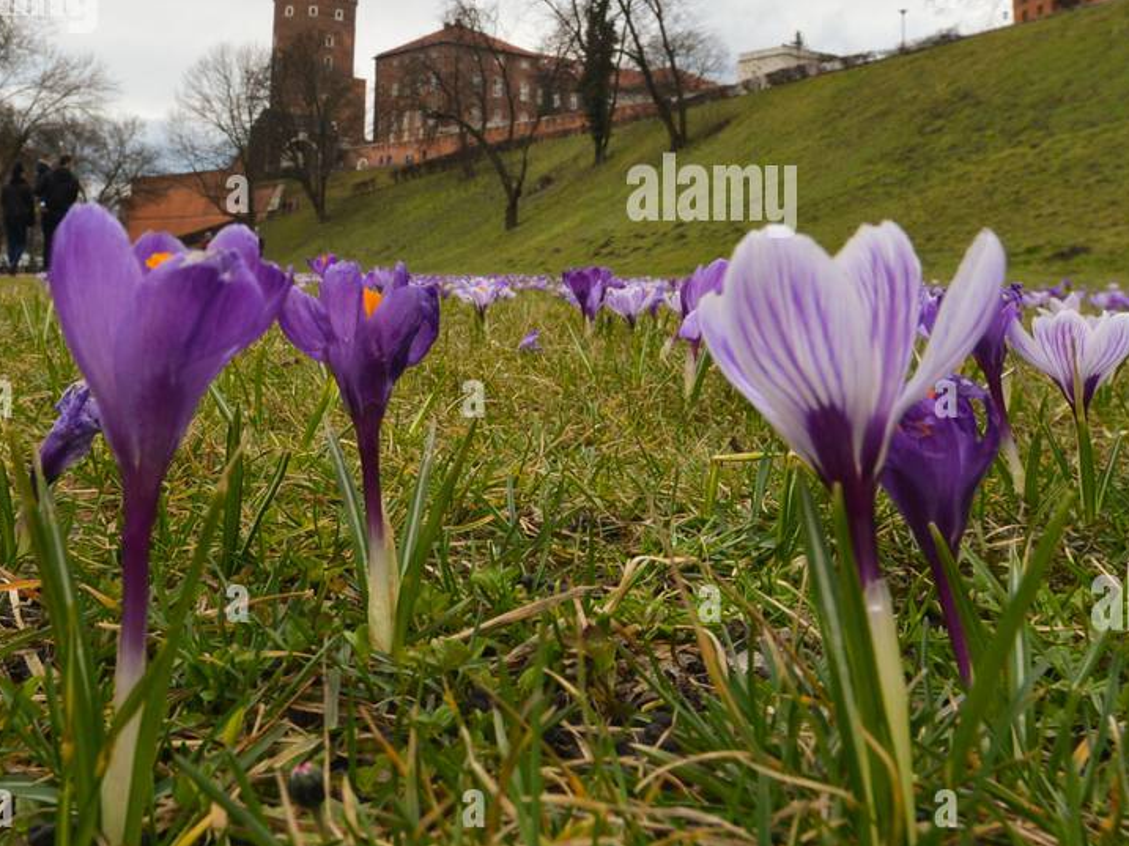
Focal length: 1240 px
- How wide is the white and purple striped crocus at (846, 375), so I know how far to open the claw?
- The breadth of the white and purple striped crocus at (846, 375) is about 40 millimetres.
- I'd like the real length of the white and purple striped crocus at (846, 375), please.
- The object referred to as the white and purple striped crocus at (846, 375) is roughly 100 millimetres long.
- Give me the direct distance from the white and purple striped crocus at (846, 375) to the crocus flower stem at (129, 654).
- A string stretched from the white and purple striped crocus at (846, 375) to the crocus flower stem at (129, 654) would measure 136 millimetres.
